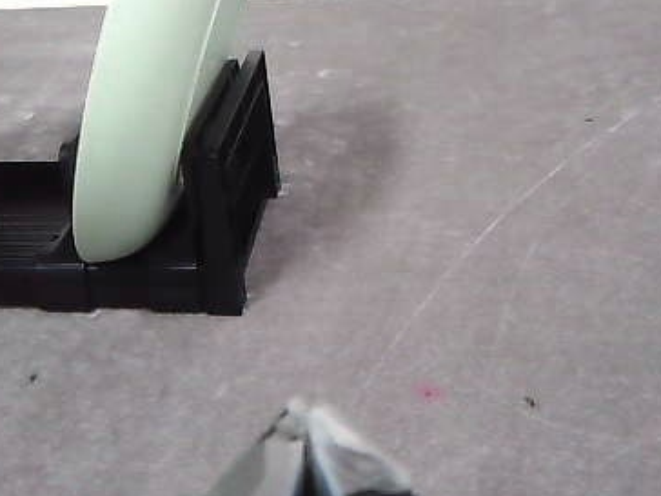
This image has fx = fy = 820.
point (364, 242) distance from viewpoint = 40.0 cm.
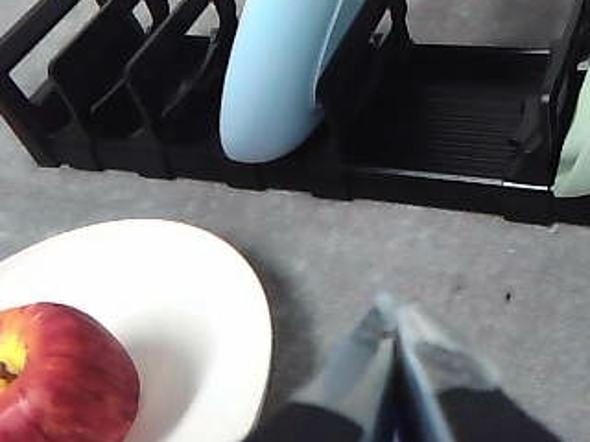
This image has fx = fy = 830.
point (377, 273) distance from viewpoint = 40.8 cm.
